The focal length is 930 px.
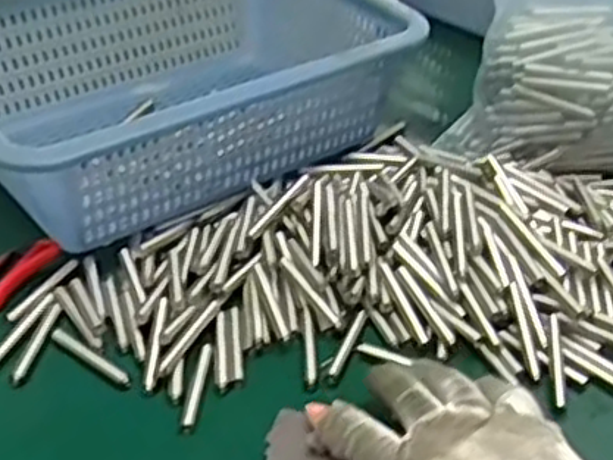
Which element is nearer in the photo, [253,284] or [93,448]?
[93,448]

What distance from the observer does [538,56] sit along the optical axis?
613mm

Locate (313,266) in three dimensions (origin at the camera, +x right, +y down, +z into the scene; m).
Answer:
(0.005, 0.022, 0.558)

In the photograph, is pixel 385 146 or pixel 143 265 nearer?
pixel 143 265

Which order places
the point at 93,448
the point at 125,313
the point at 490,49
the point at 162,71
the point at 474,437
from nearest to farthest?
1. the point at 474,437
2. the point at 93,448
3. the point at 125,313
4. the point at 490,49
5. the point at 162,71

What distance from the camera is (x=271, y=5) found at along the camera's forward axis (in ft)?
2.575

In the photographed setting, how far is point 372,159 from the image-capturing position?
66.7 centimetres

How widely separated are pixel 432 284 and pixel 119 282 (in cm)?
18.3

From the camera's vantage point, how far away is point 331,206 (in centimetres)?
58.1

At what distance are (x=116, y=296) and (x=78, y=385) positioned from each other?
6.5 cm

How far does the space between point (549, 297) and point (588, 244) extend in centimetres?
5.6

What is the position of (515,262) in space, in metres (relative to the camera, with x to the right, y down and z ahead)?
(0.122, 0.019, 0.532)

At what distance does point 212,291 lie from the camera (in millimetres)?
541

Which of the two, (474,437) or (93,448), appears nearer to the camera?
(474,437)

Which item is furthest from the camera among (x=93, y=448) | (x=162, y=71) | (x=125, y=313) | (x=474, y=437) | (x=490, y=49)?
(x=162, y=71)

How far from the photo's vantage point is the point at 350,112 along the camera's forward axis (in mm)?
674

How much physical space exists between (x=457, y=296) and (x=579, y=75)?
0.187 meters

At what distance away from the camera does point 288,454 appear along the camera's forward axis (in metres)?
0.423

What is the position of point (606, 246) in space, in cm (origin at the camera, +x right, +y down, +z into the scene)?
(18.3, 1.0, 54.9)

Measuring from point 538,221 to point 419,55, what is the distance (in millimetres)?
361

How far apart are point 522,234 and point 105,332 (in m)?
0.247

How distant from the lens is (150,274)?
0.562 metres

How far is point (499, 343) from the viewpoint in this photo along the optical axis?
0.504 m
